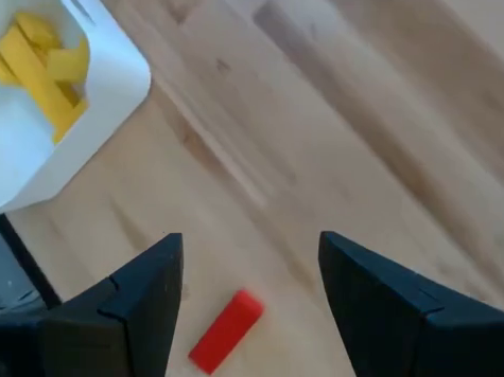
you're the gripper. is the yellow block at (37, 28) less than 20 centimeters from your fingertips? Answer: No
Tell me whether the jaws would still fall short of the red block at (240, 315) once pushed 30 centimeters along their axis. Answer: No
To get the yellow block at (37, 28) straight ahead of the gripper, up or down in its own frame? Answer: Up
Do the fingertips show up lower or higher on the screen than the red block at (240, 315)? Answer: Higher
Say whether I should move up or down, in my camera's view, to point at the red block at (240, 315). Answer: Down
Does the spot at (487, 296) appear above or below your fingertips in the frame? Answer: Below
